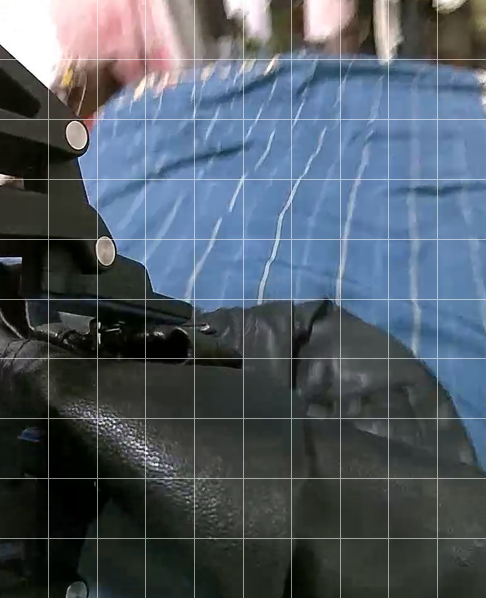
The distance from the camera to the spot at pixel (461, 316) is 28.6 cm.
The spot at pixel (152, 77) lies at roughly 79.2 cm from the camera.
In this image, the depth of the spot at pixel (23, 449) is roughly 6.4 cm.
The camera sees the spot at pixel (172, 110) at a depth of 62.5 cm.
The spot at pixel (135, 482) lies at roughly 6.9 cm from the camera.
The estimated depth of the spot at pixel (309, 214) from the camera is 38.9 cm.
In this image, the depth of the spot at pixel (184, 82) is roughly 72.3 cm.
